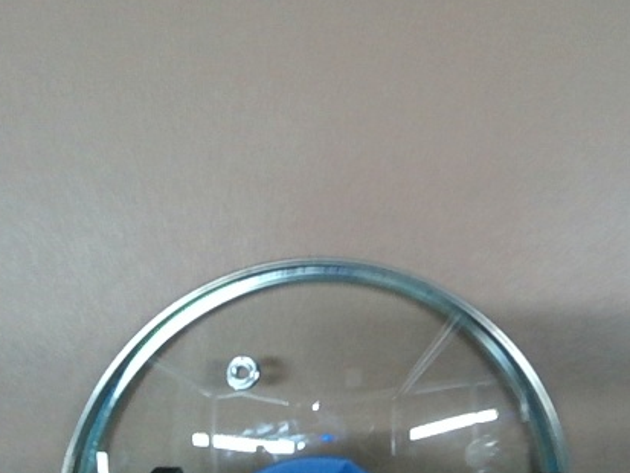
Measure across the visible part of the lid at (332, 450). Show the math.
Physical size ≈ 17.3 cm
Edges: (69, 450), (563, 450)
Apparent size = 563 - 69 = 494 px
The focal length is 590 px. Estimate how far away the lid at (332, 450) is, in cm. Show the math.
Distance from the camera = focal length × physical size / apparent size = 590 × 17.3 / 494 = 20.7 cm
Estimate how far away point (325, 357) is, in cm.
21.0
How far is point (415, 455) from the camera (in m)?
0.211
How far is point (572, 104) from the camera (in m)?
0.222
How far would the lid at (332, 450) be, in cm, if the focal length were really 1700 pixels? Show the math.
Distance from the camera = focal length × physical size / apparent size = 1700 × 17.3 / 494 = 59.5 cm
